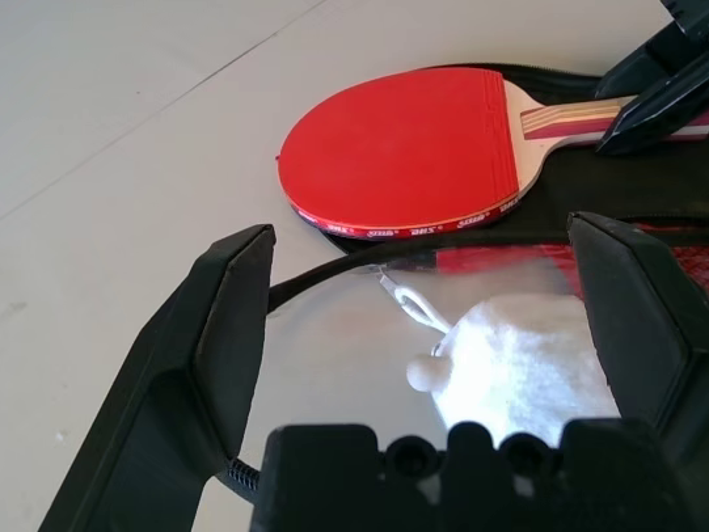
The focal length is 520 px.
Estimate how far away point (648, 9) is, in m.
0.393
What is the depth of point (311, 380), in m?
0.253
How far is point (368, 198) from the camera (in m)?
0.299
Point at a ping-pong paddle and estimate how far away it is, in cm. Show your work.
Position in the image: (425, 151)
Edges: (280, 172), (608, 125)
Size in pixels = √((608 - 280)² + (172 - 125)²) = 331 px
Physical size ≈ 20.0 cm
Distance = focal length · physical size / size in pixels = 520 · 20.0 / 331 = 31.4 cm
